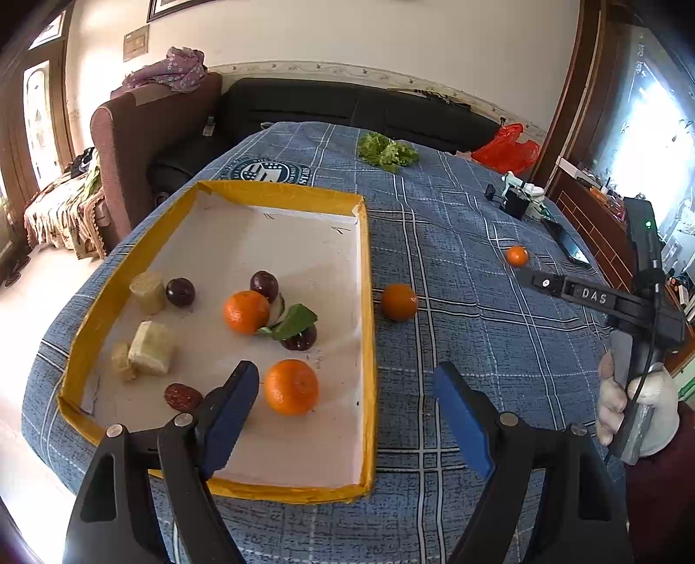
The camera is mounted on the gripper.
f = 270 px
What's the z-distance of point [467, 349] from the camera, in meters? Around 0.234 m.
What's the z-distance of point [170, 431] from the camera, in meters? Around 0.061 m.
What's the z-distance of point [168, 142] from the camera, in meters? Around 0.999 m.
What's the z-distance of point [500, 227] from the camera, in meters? Around 0.407 m.
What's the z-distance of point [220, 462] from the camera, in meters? Around 0.064 m.
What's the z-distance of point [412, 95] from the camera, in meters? Around 1.234 m.
